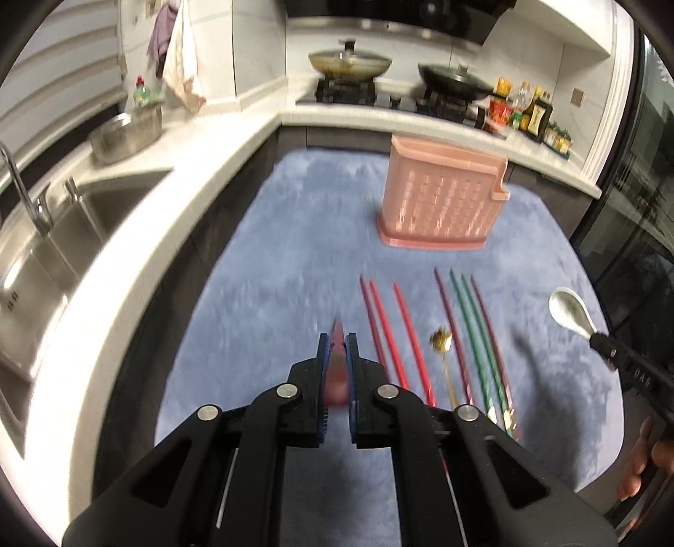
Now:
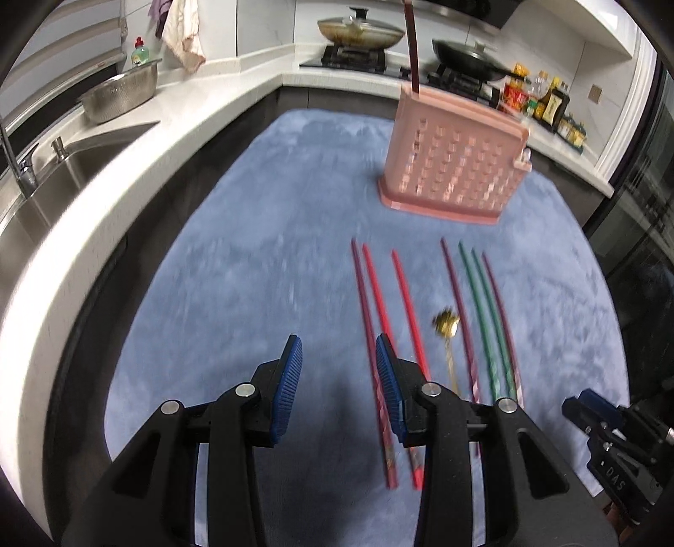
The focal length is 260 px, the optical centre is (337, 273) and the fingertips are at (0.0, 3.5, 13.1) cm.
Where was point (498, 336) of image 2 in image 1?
[486, 347]
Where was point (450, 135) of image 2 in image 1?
[435, 181]
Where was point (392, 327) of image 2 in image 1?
[398, 347]
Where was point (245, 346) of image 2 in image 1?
[282, 369]
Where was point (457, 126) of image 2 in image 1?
[441, 172]
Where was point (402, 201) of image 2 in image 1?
[399, 238]
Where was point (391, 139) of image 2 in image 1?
[386, 180]
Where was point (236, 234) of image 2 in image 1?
[262, 277]
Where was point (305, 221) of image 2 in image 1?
[319, 263]
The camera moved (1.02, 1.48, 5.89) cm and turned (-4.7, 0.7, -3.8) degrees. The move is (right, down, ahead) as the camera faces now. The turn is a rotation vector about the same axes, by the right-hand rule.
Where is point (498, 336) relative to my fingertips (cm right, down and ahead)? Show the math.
Match in image 1: (486, 347)
Lens distortion: noticeable, but triangulation still works here
Corrected for the turn = (486, 347) rotated by (4.7, -0.7, 3.8) degrees = (474, 333)
Parallax in x = 474 - 498 = -24 px
Pixels from centre = 474 - 337 = 137 px
Depth = (focal length * move right - pixels from centre * move ahead) / parallax = (260 * 1.02 - 137 * 5.89) / (-24) = (265.2 - 806.93) / (-24) = -541.73 / (-24) = 22.6 cm
Right of the camera ≈ 16.6 cm
Down from the camera ≈ 6.6 cm
Offset = (right, down, depth) - fingertips = (16.6, 6.6, 22.6) - (0.0, 3.5, 13.1) = (16.6, 3.1, 9.5) cm
Would closing now pinch that exact spot? no
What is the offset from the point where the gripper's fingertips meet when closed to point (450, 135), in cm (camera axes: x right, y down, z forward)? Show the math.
Match in image 1: (435, 181)
Lens distortion: too large to triangulate
Depth ≈ 22.4 cm
Right of the camera ≈ 11.7 cm
Down from the camera ≈ -14.3 cm
Offset = (right, down, depth) - fingertips = (11.7, -14.3, 22.4) - (0.0, 3.5, 13.1) = (11.7, -17.8, 9.3) cm
Would closing now pinch that exact spot? no
